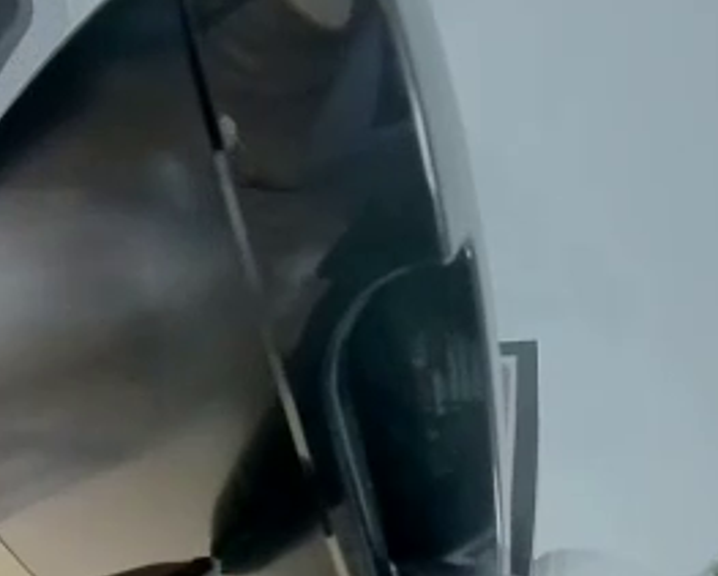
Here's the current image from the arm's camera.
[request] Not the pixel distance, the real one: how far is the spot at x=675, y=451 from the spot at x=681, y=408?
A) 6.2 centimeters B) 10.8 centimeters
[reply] B
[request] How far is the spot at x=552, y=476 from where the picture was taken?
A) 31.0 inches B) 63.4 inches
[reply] A
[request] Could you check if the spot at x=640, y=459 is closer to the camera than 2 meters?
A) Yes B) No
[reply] A
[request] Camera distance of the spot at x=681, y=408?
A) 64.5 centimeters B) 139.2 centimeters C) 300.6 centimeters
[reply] A
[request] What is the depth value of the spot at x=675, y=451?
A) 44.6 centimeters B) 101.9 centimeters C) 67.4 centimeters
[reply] C
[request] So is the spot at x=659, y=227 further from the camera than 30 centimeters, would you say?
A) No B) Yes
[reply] B
